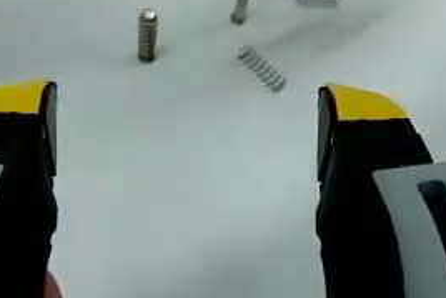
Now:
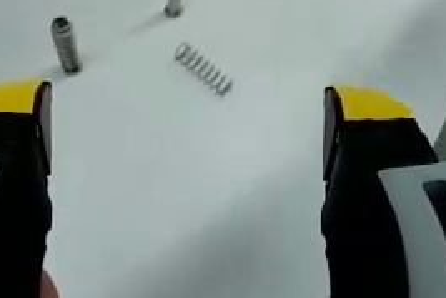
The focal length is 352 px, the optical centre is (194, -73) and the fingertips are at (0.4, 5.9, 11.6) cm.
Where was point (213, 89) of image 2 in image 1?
[268, 86]
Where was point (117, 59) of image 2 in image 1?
[187, 53]
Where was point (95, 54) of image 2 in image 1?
[169, 47]
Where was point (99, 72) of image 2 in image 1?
[170, 63]
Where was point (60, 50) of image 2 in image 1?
[142, 40]
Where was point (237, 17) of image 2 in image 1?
[292, 29]
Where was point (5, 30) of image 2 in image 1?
[84, 21]
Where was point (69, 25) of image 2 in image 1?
[154, 19]
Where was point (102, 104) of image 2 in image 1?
[169, 93]
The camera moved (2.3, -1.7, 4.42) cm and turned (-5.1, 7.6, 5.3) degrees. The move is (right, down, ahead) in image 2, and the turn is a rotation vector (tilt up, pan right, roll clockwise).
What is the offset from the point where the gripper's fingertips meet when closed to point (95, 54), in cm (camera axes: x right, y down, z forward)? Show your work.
Same point in image 1: (169, 47)
Lens distortion: too large to triangulate
Depth ≈ 26.7 cm
Right of the camera ≈ -8.1 cm
Down from the camera ≈ 10.3 cm
Offset = (right, down, depth) - fingertips = (-8.1, 10.3, 26.7) - (0.4, 5.9, 11.6) = (-8.5, 4.4, 15.1) cm
If I closed now, would that point be between the fingertips? no
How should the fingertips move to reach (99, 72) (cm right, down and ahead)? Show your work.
Same point in image 1: (170, 63)
Lens distortion: too large to triangulate
Depth ≈ 25.3 cm
Right of the camera ≈ -7.5 cm
Down from the camera ≈ 11.4 cm
Offset = (right, down, depth) - fingertips = (-7.5, 11.4, 25.3) - (0.4, 5.9, 11.6) = (-7.9, 5.5, 13.7) cm
If I closed now, would that point be between the fingertips? no
